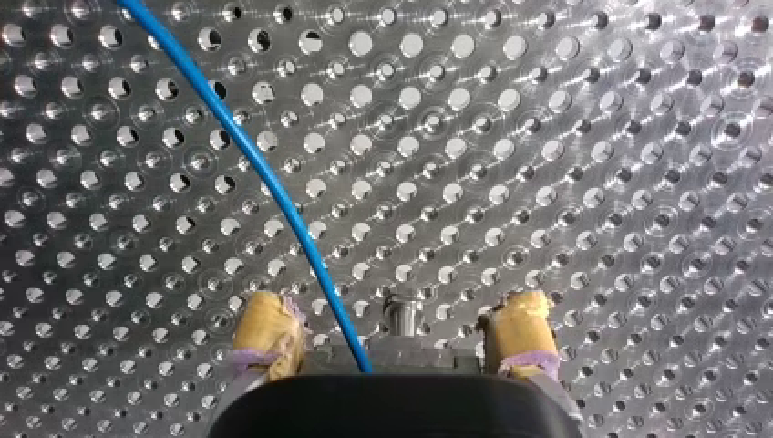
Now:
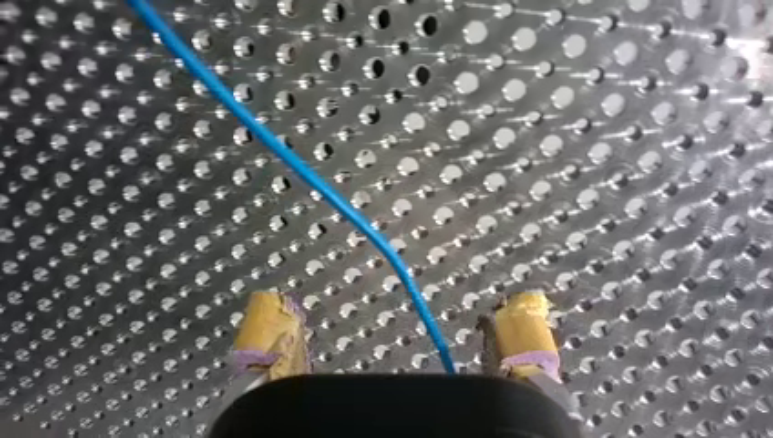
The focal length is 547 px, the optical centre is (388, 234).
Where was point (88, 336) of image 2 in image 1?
out of view
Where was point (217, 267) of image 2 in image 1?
[69, 203]
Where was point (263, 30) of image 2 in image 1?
out of view
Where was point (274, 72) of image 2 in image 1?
out of view
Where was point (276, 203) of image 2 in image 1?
[118, 112]
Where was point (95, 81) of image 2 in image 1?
out of view
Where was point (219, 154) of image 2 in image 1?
[39, 63]
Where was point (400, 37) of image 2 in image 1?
out of view
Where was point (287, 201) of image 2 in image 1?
[130, 108]
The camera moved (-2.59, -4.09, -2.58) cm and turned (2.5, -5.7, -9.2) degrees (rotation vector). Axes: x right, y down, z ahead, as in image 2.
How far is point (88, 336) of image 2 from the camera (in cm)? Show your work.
In image 1: out of view, so can't triangulate
Depth ≈ 32.2 cm
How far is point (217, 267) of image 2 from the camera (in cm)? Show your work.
In image 1: (69, 203)
Lens distortion: small
Corrected for the turn = (69, 203) rotated by (-2.5, 5.7, 9.2) degrees = (145, 184)
Disparity in y = 184 - 267 = -83 px
Pixels from centre = 184 - 234 = -50 px
Depth = (focal length * move down - pixels from centre * move ahead) / disparity = (547 * (-4.09) - (-50) * (-2.58)) / (-83) = (-2237.23 - 129) / (-83) = -2366.23 / (-83) = 28.5 cm
